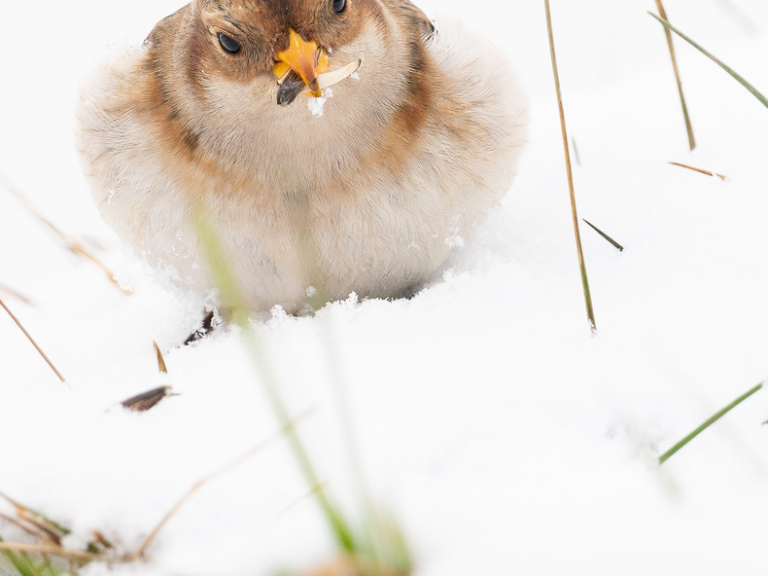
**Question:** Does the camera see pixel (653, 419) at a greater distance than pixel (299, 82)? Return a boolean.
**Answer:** False

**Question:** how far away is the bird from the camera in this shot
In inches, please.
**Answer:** 9.2 in.

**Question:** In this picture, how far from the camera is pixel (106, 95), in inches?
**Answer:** Approximately 10.1 in.

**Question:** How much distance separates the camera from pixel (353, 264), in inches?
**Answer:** Around 9.2 in.

